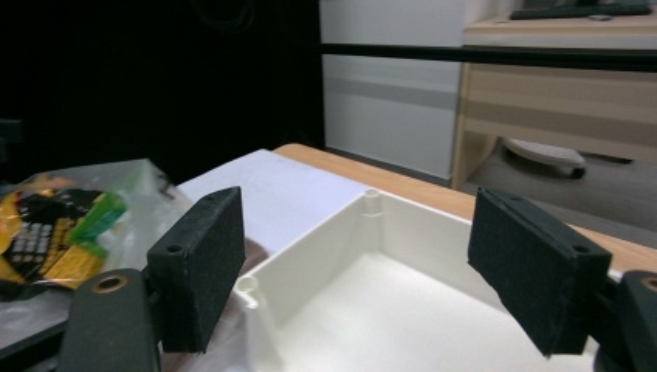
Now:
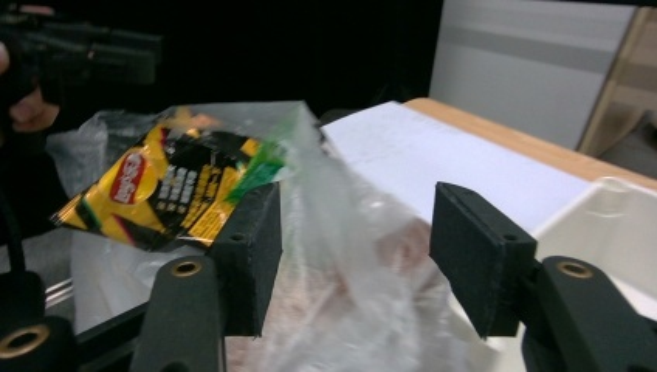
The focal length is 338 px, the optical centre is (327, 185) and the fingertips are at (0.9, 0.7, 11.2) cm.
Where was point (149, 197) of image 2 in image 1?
[4, 252]
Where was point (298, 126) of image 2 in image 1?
[140, 177]
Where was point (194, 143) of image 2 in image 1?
[48, 201]
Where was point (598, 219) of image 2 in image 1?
[369, 218]
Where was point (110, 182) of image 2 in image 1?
out of view
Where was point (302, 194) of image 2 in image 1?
[135, 232]
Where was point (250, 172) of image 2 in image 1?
[96, 218]
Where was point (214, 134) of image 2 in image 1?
[68, 191]
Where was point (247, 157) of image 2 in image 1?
[98, 207]
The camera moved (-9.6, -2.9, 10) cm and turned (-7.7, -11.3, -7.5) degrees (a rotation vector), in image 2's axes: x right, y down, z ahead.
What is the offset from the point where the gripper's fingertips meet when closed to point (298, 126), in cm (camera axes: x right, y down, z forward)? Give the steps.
Same point in image 1: (140, 177)
Lens distortion: small
With the camera's turn undone = (140, 177) rotated by (7.7, 11.3, 7.5) degrees = (222, 115)
Shift in x = 222 - 298 = -76 px
Pixels from centre = 222 - 327 = -105 px
Depth = (focal length × move right - pixels from centre × move ahead) / shift = (338 × (-9.6) - (-105) × 10) / (-76) = (-3244.8 - (-1050)) / (-76) = -2194.8 / (-76) = 28.9 cm
Right of the camera = (x - centre x) × depth / focal length = (298 - 327) × 28.9 / 338 = -2.5 cm
Down from the camera = (y - centre y) × depth / focal length = (126 - 185) × 28.9 / 338 = -5.0 cm
From the fingertips = (right, down, depth) - fingertips = (-2.5, -5.0, 28.9) - (0.9, 0.7, 11.2) = (-3.4, -5.7, 17.7) cm
Between the fingers? no
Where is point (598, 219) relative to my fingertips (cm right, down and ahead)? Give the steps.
Same point in image 1: (369, 218)
Lens distortion: small
With the camera's turn undone = (369, 218) rotated by (7.7, 11.3, 7.5) degrees = (437, 183)
Shift in x = 437 - 598 = -161 px
Pixels from centre = 437 - 327 = 110 px
Depth = (focal length × move right - pixels from centre × move ahead) / shift = (338 × (-9.6) - 110 × 10) / (-161) = (-3244.8 - 1100) / (-161) = -4344.8 / (-161) = 27.0 cm
Right of the camera ≈ 22.0 cm
Down from the camera ≈ 2.7 cm
From the fingertips = (right, down, depth) - fingertips = (22.0, 2.7, 27.0) - (0.9, 0.7, 11.2) = (21.1, 2.0, 15.8) cm
Between the fingers? no
